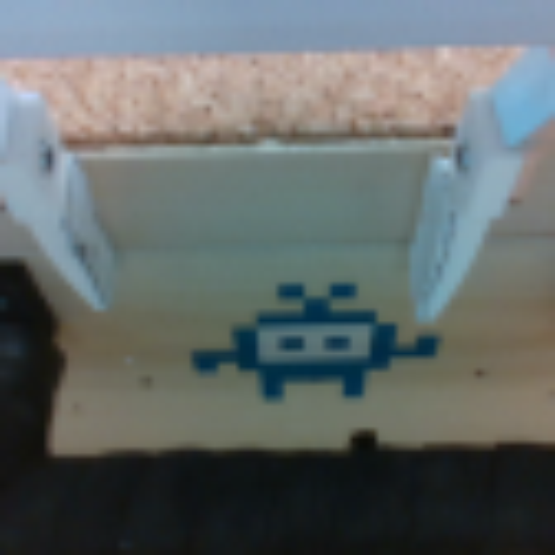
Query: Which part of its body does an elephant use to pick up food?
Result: An elephant uses its trunk to pick up food.
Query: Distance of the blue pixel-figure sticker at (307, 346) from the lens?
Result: 263 mm
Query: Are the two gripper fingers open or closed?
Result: They are open.
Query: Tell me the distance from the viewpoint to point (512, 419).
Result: 313 mm
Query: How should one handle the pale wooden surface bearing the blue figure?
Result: It should be handled gently, without scraping the printed figure.
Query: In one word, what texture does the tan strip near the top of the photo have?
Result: Speckled
